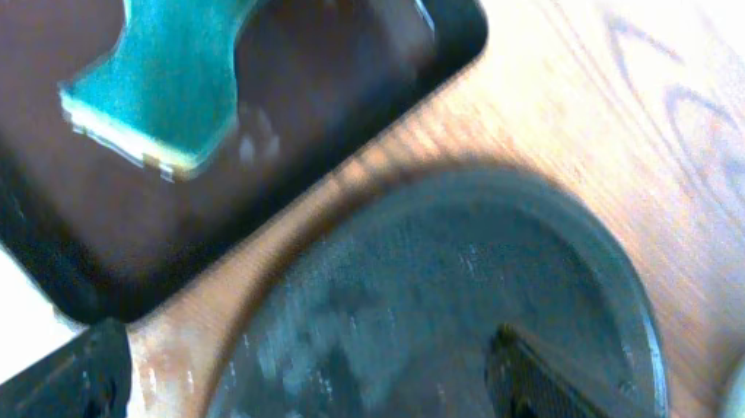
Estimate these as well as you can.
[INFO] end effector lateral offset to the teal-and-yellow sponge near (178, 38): Left 6.0 centimetres.
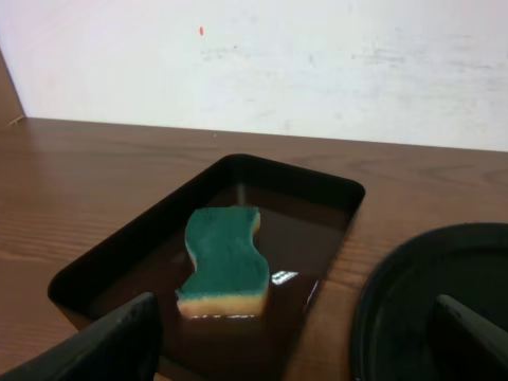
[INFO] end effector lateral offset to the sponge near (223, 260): Left 6.2 centimetres.
